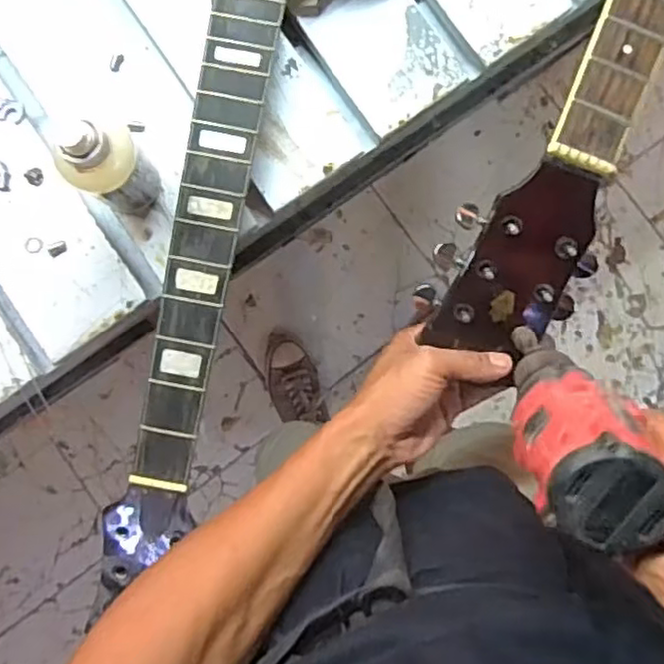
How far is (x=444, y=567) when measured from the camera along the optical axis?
443mm

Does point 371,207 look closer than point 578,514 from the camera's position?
No

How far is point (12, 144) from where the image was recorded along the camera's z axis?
1.596 feet

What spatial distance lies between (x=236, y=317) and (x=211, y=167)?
834 millimetres

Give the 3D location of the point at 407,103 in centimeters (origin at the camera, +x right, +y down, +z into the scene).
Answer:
(6.0, -18.3, 52.2)

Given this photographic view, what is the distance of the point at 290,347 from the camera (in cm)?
129.1

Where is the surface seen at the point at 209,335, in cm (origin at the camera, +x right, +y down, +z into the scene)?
(-9.0, 0.1, 48.6)

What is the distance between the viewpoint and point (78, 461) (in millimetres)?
1272

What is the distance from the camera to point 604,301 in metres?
1.37

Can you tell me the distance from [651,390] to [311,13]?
44.69 inches

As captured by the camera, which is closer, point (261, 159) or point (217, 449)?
point (261, 159)

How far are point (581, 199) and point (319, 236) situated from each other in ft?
2.78

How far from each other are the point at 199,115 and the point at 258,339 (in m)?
0.86

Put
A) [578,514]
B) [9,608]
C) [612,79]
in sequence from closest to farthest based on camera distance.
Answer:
[578,514], [612,79], [9,608]

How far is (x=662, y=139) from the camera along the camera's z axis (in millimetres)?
1351

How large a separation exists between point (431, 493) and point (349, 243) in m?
0.82

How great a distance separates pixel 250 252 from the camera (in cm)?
66.3

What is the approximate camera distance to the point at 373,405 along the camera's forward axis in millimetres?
489

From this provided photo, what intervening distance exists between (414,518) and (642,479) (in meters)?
0.20

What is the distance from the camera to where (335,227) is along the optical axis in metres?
1.30

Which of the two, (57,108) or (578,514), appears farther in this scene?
(57,108)

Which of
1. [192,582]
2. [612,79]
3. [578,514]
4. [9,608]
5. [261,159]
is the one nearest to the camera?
[578,514]

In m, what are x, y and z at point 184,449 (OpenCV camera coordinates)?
(-0.110, 0.084, 0.500)
